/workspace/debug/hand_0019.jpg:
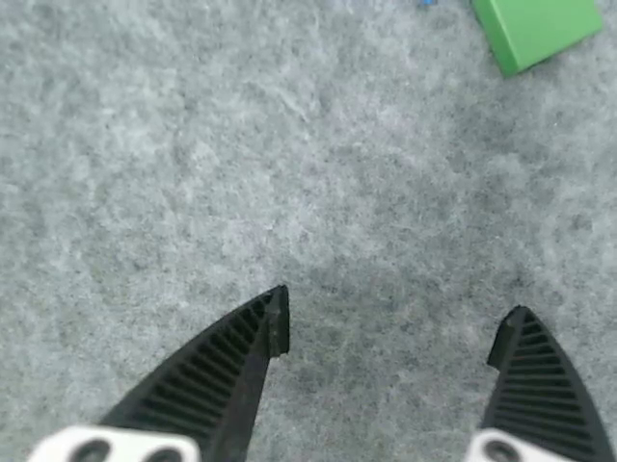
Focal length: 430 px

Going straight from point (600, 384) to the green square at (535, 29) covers 12.6 cm.
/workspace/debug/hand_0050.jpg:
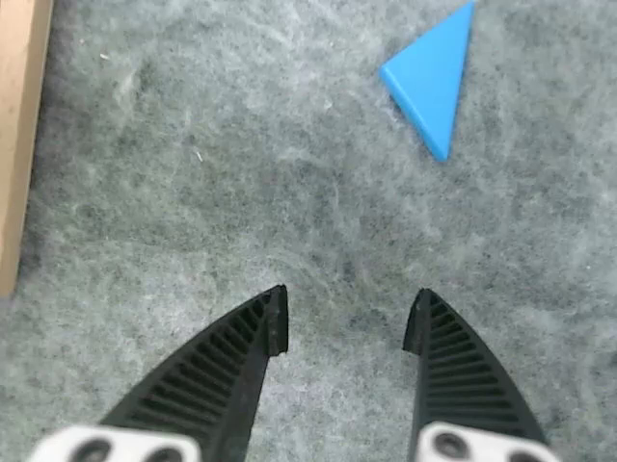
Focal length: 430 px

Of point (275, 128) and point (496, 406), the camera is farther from point (275, 128).
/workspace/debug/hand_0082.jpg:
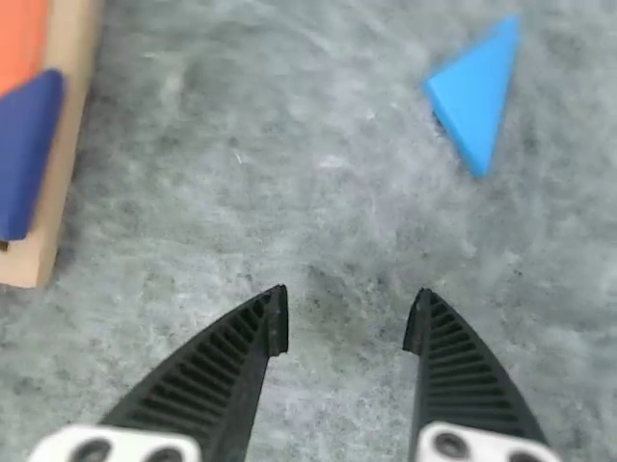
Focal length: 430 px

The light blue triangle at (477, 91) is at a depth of 13.1 cm.
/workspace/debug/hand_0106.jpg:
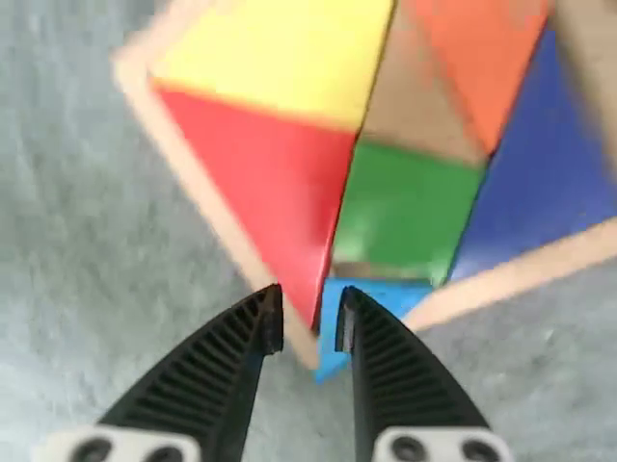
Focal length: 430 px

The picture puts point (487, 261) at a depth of 12.7 cm.
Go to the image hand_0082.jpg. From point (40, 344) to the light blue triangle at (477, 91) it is 15.6 cm.
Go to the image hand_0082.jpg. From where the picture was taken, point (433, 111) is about 13.7 cm away.
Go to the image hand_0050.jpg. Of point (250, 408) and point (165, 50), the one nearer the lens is point (250, 408).
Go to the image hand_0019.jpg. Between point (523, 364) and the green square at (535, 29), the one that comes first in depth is point (523, 364).
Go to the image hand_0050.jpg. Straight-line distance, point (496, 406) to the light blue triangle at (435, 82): 9.1 cm.
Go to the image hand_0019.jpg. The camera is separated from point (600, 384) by 15.8 cm.
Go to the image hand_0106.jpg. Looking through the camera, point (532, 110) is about 10.9 cm away.
